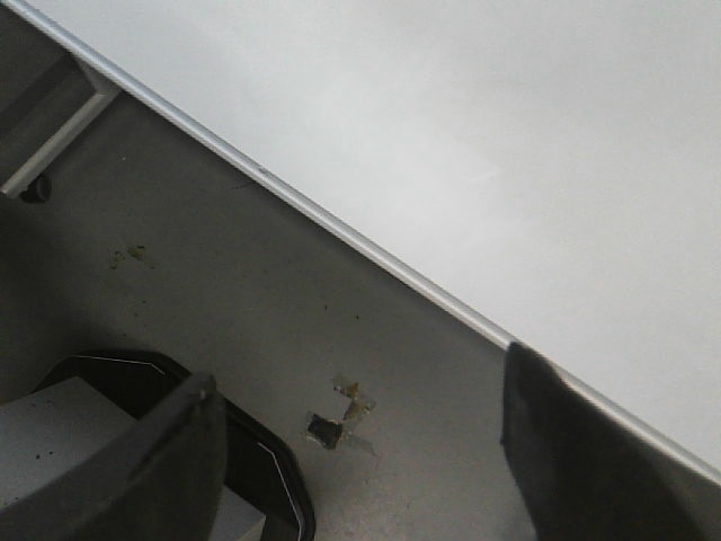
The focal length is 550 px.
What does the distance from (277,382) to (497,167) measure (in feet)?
2.692

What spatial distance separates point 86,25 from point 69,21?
2.1 centimetres

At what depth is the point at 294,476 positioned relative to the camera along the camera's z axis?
100.2 cm

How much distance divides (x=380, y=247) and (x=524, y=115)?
168 millimetres

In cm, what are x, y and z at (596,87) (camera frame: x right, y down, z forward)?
(13.8, -9.8, 32.2)

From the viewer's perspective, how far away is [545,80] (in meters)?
0.334

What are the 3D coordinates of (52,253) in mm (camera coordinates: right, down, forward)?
(-623, -9, 1145)

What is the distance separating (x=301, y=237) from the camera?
1183 millimetres

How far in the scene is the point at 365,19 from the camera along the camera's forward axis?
1.214ft

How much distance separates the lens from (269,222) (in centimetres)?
119.0

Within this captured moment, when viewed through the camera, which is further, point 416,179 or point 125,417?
point 125,417

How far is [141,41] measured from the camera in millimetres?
476

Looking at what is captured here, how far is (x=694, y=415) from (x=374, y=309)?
2.518ft

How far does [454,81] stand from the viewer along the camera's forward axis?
14.22 inches

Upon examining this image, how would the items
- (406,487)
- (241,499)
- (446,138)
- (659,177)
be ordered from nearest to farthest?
(659,177) → (446,138) → (241,499) → (406,487)

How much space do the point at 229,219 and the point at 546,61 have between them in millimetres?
944

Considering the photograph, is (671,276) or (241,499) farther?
(241,499)

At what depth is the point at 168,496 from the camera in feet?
0.278

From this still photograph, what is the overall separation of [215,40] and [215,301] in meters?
0.768

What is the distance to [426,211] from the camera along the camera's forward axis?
42.8 cm

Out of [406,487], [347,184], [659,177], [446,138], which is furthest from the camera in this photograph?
[406,487]

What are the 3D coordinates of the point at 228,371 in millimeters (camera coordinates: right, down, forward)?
(-254, 224, 1097)

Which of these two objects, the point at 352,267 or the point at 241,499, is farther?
the point at 352,267
